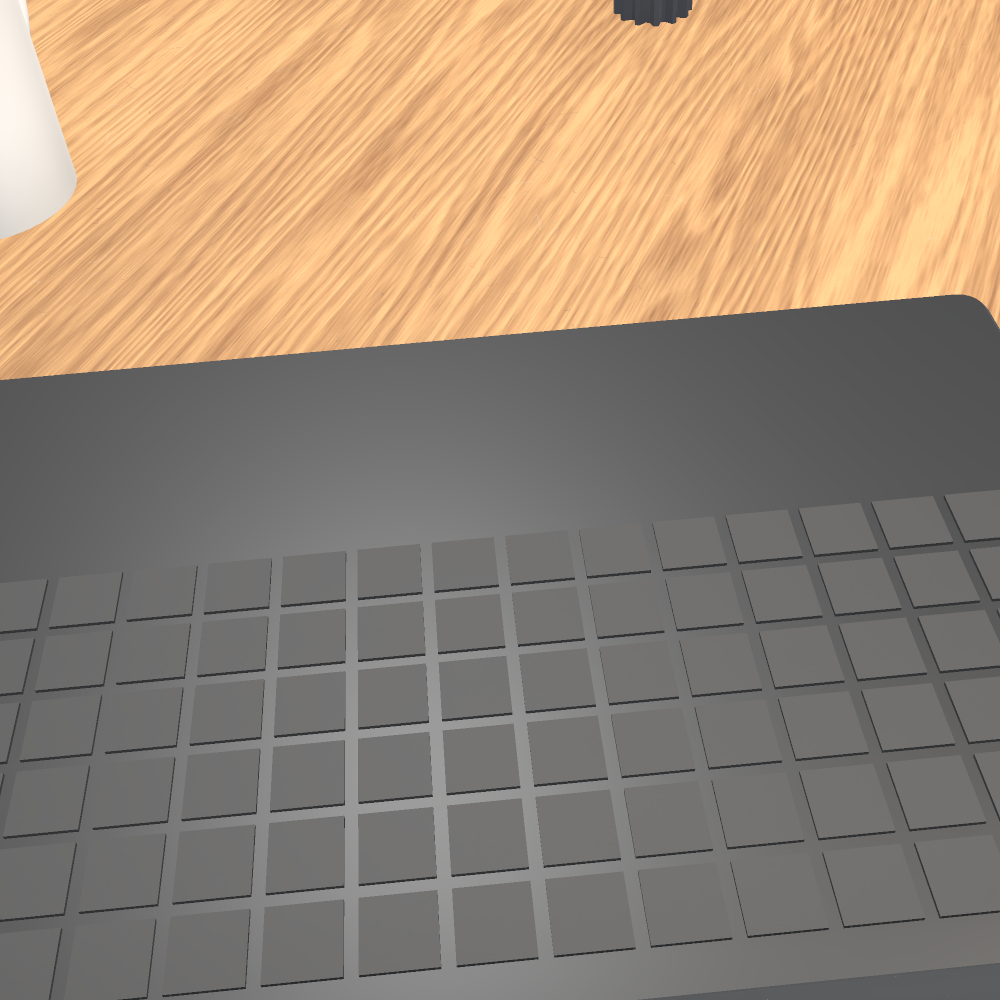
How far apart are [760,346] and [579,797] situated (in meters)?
0.16

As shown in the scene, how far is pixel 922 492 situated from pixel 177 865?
20.4 centimetres

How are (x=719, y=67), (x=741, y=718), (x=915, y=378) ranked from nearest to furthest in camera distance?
1. (x=741, y=718)
2. (x=915, y=378)
3. (x=719, y=67)

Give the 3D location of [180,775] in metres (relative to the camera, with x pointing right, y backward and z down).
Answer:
(-0.071, -0.274, 0.061)

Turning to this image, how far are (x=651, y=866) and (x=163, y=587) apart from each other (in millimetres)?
140

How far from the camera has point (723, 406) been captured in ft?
1.15

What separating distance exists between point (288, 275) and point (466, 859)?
9.27 inches

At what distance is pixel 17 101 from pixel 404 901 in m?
0.32

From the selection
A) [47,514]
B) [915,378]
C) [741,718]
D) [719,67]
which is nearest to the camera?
[741,718]

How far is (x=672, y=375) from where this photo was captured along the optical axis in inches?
14.16

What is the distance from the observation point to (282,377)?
0.37m

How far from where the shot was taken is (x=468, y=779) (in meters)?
0.27

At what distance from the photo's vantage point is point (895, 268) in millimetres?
410

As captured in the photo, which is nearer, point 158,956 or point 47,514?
point 158,956

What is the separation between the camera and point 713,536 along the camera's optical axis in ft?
1.03

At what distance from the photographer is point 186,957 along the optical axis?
0.24m

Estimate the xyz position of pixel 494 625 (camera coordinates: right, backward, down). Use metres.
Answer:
(-0.001, -0.298, 0.030)

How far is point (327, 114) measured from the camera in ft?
1.64

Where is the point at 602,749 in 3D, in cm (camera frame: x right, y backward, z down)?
(2.3, -27.2, 5.5)

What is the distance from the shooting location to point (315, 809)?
26.6cm

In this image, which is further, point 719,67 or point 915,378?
point 719,67

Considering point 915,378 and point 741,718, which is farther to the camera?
point 915,378

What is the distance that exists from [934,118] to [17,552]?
0.37 m
